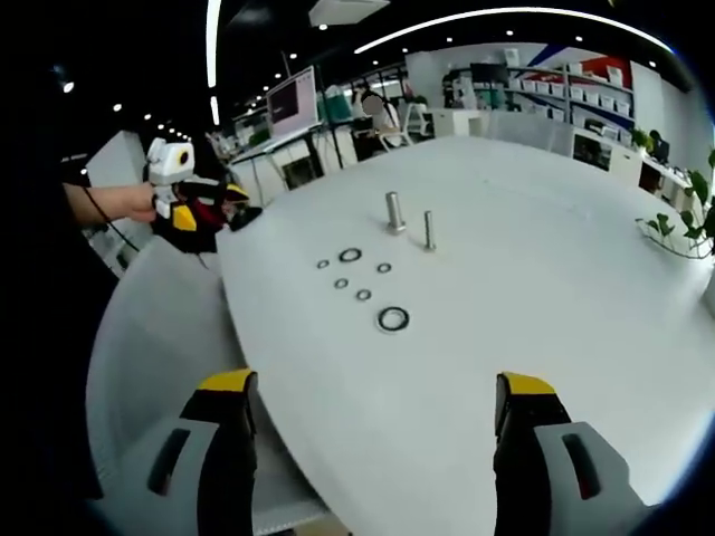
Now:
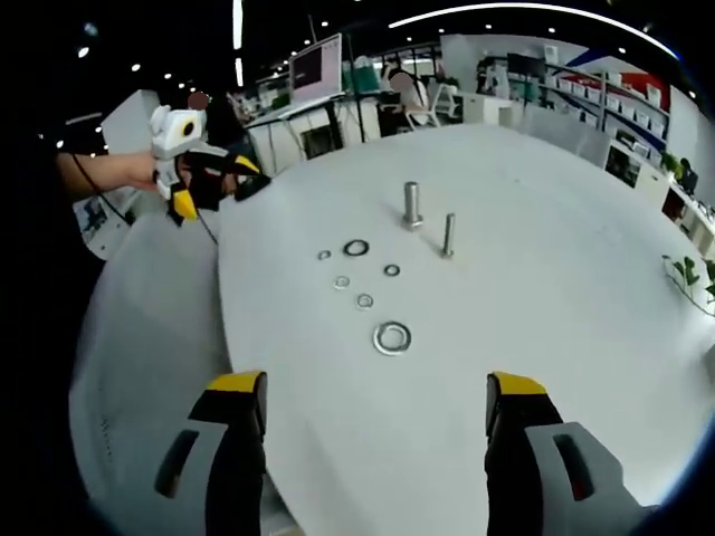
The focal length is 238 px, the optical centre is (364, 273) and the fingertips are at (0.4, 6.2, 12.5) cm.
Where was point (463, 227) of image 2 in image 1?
[442, 225]
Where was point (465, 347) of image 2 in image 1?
[457, 320]
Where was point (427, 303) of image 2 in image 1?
[418, 289]
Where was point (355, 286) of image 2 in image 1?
[354, 285]
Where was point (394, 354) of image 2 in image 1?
[395, 333]
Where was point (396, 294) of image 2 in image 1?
[391, 286]
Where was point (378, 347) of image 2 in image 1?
[381, 328]
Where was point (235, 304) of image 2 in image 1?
[245, 317]
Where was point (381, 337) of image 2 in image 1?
[382, 320]
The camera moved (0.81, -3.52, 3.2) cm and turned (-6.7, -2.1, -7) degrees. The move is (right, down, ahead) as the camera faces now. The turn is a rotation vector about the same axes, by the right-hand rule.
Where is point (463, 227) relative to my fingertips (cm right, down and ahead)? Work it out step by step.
Match in image 1: (442, 225)
Lens distortion: too large to triangulate
Depth by eye ≈ 30.9 cm
Right of the camera ≈ 13.8 cm
Down from the camera ≈ -6.5 cm
From the fingertips = (right, down, depth) - fingertips = (13.8, -6.5, 30.9) - (0.4, 6.2, 12.5) = (13.4, -12.7, 18.4) cm
Is that point where the fingertips would close? no
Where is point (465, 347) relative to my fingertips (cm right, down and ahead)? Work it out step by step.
Match in image 1: (457, 320)
Lens distortion: too large to triangulate
Depth by eye ≈ 19.0 cm
Right of the camera ≈ 8.9 cm
Down from the camera ≈ 6.6 cm
From the fingertips = (right, down, depth) - fingertips = (8.9, 6.6, 19.0) - (0.4, 6.2, 12.5) = (8.5, 0.4, 6.5) cm
Is that point where the fingertips would close? no
